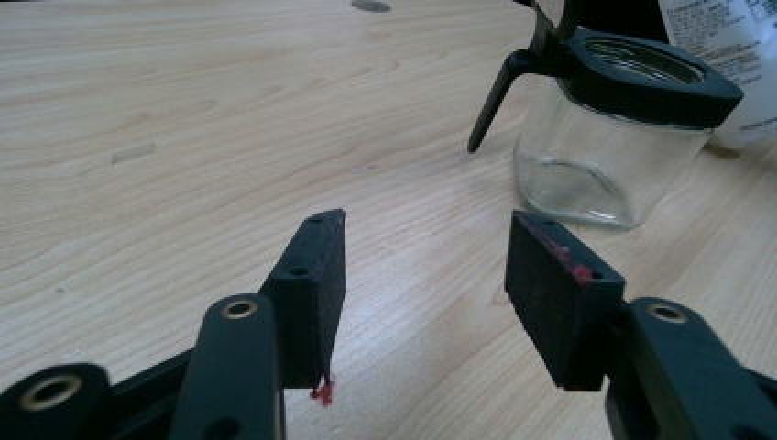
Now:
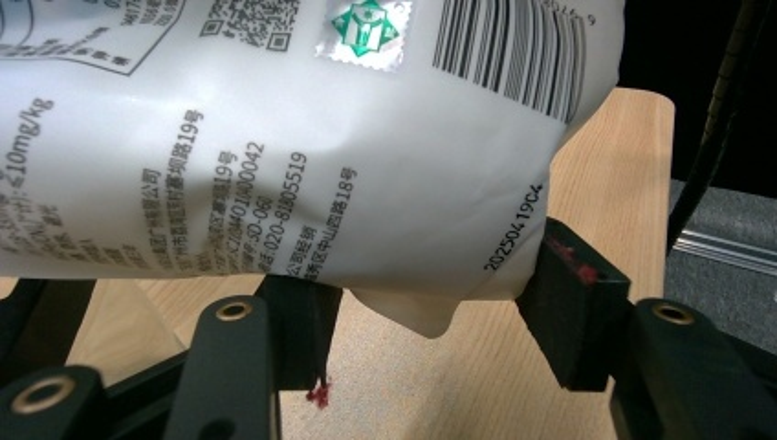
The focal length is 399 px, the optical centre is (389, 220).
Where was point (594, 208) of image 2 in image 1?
out of view
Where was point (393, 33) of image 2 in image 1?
out of view
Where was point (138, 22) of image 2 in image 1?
out of view
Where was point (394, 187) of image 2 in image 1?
out of view
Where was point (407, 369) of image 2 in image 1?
[748, 221]
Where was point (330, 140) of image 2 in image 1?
out of view
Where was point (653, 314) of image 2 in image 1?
on the gripper
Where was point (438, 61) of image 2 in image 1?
out of view
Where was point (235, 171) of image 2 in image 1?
out of view
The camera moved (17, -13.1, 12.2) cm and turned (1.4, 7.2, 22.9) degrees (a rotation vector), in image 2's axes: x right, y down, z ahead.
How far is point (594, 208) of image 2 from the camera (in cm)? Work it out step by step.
In image 1: out of view, so can't triangulate
Depth by eye ≈ 21.0 cm
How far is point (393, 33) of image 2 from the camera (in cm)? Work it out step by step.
In image 1: out of view, so can't triangulate
Depth by eye ≈ 5.7 cm
